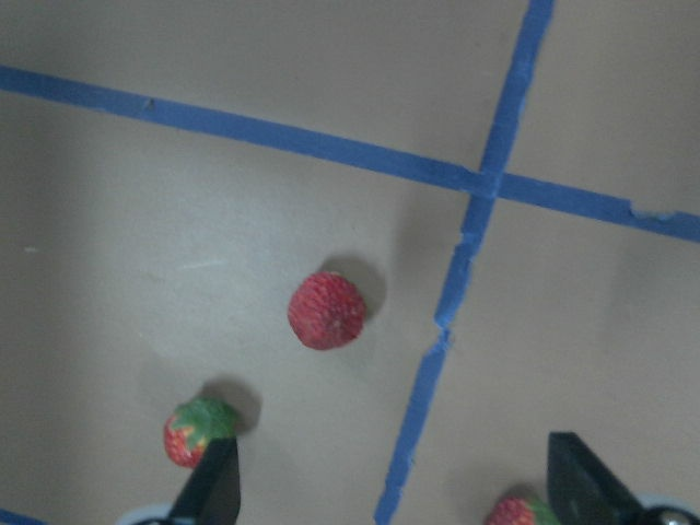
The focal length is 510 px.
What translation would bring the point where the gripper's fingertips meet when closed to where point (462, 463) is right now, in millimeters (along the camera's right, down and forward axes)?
(38, 33, 71)

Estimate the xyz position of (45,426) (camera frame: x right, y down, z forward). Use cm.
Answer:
(-15.5, 8.2, 25.7)

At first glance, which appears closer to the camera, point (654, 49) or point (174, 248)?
point (654, 49)

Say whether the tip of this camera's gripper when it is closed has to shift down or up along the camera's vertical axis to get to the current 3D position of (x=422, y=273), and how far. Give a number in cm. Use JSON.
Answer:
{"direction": "up", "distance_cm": 5.4}

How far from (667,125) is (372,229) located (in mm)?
113

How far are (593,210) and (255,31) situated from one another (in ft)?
0.47

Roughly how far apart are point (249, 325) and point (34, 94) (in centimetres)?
13.0

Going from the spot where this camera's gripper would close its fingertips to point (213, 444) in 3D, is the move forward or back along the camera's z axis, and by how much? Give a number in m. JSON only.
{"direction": "back", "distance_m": 0.021}

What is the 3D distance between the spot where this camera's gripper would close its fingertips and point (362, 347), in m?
0.07

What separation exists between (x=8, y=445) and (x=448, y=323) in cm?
23.7

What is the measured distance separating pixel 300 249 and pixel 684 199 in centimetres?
14.8

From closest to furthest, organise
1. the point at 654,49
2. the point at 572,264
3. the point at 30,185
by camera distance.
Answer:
the point at 654,49
the point at 572,264
the point at 30,185

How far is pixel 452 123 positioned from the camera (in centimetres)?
19.0

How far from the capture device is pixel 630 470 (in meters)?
0.22

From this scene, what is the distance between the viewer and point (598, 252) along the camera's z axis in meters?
0.20

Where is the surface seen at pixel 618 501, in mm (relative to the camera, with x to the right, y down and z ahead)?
(58, 52, 110)

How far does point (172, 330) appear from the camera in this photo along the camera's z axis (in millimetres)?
231

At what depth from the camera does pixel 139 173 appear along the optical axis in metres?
0.21

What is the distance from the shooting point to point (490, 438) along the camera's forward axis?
0.742 feet

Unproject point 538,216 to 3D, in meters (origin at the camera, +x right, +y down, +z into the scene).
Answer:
(0.072, -0.019, 0.196)

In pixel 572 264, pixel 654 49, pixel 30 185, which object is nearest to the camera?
pixel 654 49

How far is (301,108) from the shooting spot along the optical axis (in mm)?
195

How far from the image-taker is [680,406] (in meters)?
0.21

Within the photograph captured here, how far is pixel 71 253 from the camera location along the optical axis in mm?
226

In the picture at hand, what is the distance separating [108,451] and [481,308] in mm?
198

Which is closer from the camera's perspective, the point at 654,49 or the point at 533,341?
the point at 654,49

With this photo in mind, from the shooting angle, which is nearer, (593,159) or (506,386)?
(593,159)
